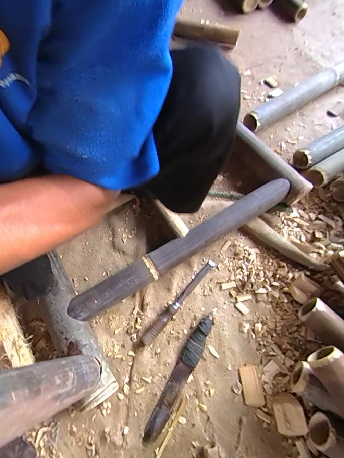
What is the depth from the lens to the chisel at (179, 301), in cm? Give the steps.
Opposite edges: (214, 261), (140, 346)
Physical size across the view ≈ 26.7 cm
Size in the image = √((214 − 140)² + (346 − 261)²) = 113 px
Focal length ≈ 220 px
Distance from the camera = focal length × physical size ÷ size in the image = 220 × 26.7 ÷ 113 = 52.0 cm
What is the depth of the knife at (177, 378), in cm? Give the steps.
Opposite edges: (210, 313), (149, 442)
Physical size across the view ≈ 29.8 cm
Size in the image = √((210 − 149)² + (442 − 313)²) = 143 px
Distance from the camera = focal length × physical size ÷ size in the image = 220 × 29.8 ÷ 143 = 45.8 cm
